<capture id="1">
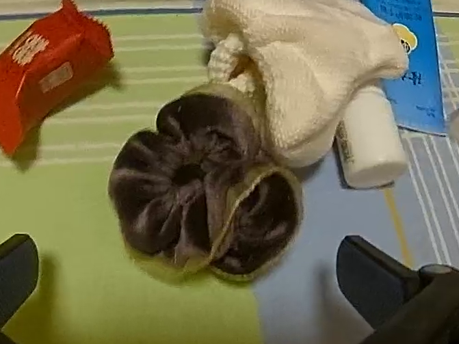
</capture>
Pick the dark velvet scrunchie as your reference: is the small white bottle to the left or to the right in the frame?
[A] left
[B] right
[B] right
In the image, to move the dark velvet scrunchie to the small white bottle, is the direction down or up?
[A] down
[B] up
[B] up
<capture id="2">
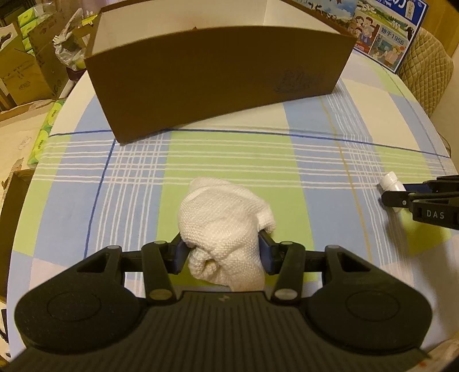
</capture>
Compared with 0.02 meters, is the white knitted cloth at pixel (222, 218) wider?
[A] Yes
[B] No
[A] Yes
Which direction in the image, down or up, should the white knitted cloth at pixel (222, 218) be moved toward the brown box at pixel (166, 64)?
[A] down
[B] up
[B] up
